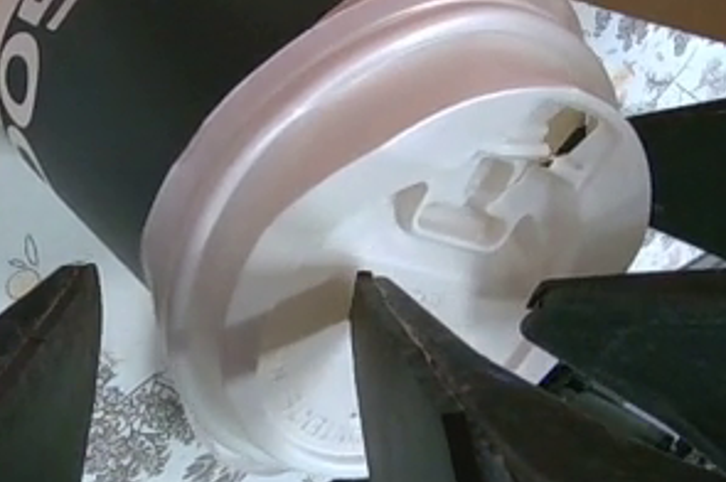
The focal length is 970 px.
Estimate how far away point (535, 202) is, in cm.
15.4
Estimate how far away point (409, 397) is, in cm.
10.2
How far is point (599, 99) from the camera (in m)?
0.145
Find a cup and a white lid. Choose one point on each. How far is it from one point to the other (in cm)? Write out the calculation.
Cup: at (267, 119), depth ~ 13.2 cm
White lid: at (392, 143), depth ~ 13.1 cm
Difference across the image ~ 1.7 cm
Depth difference = 13.2 - 13.1 = 0.1 cm
Distance = sqrt(difference across the image**2 + depth difference**2) = sqrt(1.7**2 + 0.1**2) = 1.7 cm
